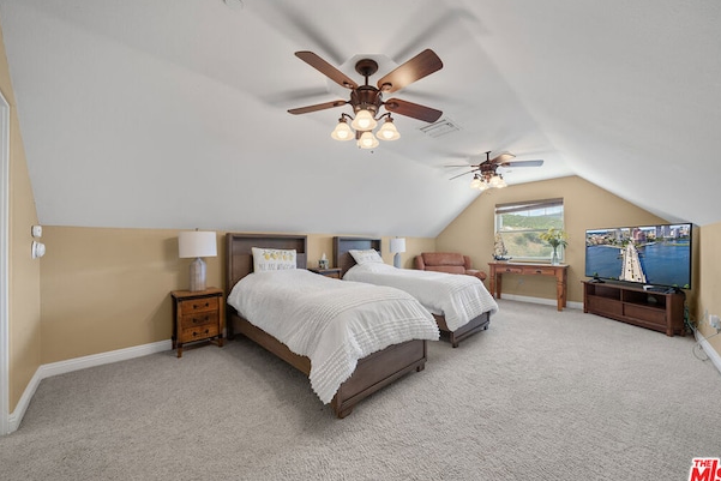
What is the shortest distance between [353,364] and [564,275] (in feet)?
15.4

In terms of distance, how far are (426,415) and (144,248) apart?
129 inches

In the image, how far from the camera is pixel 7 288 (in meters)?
1.80

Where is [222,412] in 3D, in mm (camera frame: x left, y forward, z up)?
(988, 1988, -1236)

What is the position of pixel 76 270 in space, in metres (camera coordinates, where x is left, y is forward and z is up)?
(2.75, 2.71, -0.30)

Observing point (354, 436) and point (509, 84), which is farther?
point (509, 84)

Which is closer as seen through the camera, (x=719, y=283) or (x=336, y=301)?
(x=336, y=301)

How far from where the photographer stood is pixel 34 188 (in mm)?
2408

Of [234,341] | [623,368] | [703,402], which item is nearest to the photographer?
[703,402]

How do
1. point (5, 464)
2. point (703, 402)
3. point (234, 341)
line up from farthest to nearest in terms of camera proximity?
1. point (234, 341)
2. point (703, 402)
3. point (5, 464)

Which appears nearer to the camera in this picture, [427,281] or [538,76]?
[538,76]

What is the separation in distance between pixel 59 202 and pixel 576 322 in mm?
6336

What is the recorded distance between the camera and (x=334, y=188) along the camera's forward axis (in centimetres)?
402

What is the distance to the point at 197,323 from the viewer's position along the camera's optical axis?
303 cm

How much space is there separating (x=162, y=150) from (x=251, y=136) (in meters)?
0.80

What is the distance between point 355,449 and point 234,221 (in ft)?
9.78

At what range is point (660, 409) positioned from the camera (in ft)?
6.46

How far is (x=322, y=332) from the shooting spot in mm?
2017

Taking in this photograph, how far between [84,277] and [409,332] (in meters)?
3.19

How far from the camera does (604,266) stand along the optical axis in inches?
171

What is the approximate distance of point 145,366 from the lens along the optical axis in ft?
8.99

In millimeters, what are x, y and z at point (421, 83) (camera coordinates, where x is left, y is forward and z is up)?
(-501, 2263, 1274)

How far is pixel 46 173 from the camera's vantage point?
2368 millimetres
